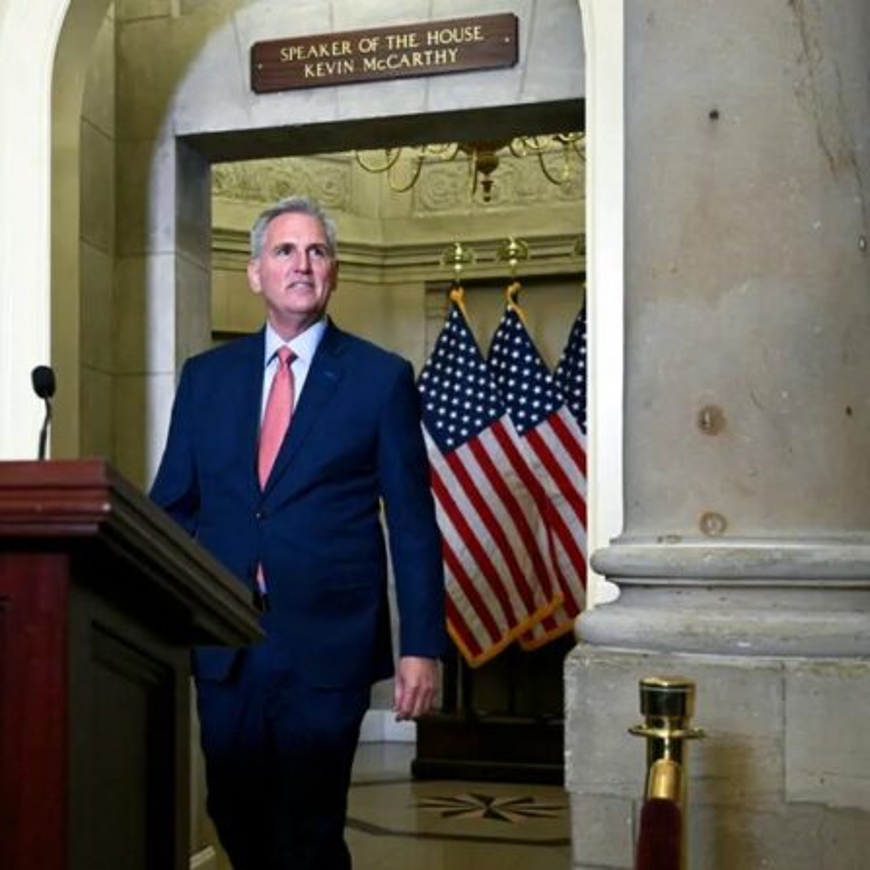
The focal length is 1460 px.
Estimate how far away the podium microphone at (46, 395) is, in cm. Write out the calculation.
Opposite edges: (37, 365), (45, 460)
Real size across the line of sight: about 12.3 cm
Size in pixels = sqrt((45 - 37)^2 + (460 - 365)^2) = 95 px
Distance from the camera = focal length * real size / size in pixels = 1460 * 12.3 / 95 = 189.0 cm
